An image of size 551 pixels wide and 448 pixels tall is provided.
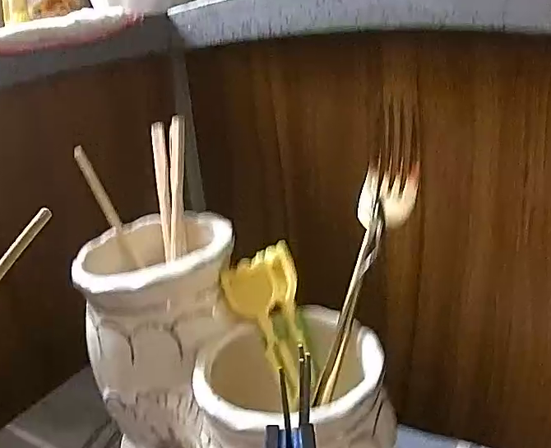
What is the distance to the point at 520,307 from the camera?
340mm

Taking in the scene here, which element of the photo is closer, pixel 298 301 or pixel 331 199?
pixel 331 199

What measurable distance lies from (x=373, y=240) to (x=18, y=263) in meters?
0.372

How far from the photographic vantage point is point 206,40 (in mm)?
455

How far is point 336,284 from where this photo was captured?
475 mm

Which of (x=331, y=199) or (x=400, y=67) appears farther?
(x=331, y=199)

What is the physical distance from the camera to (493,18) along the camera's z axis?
0.267 metres

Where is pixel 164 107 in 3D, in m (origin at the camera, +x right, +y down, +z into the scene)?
(-0.121, -0.131, 0.542)

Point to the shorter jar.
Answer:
(291,406)

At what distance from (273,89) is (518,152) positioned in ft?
0.751

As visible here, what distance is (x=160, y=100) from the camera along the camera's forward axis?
537 mm

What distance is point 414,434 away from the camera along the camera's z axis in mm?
301

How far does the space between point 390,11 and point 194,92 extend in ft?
0.902

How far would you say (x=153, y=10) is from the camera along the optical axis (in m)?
0.650

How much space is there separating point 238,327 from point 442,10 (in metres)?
0.228

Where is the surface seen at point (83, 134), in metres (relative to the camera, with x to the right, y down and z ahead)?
(-0.190, -0.095, 0.479)

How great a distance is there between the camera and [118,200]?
0.521 meters

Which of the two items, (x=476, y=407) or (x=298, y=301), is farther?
(x=298, y=301)
